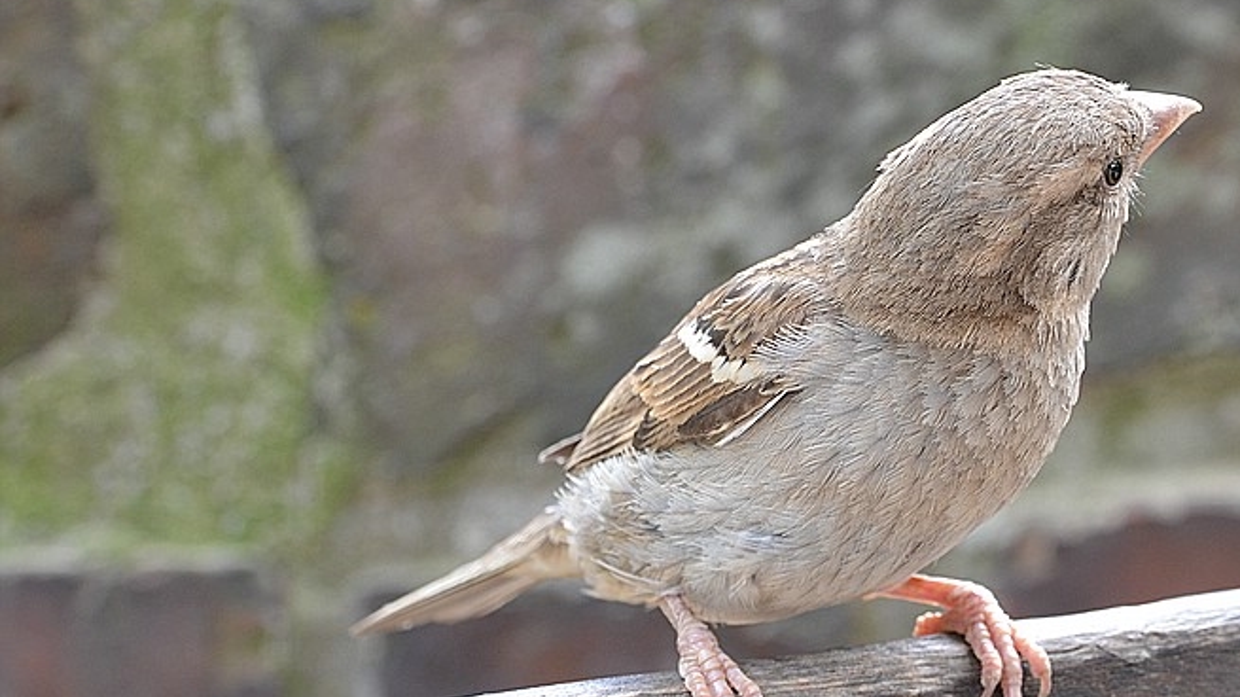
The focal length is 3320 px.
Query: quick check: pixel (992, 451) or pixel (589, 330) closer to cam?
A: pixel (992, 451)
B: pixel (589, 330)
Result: A
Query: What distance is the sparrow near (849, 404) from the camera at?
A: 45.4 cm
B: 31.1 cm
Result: A
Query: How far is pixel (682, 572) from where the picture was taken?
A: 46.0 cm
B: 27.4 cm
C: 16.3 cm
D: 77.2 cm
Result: A
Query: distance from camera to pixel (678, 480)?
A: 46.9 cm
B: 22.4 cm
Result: A
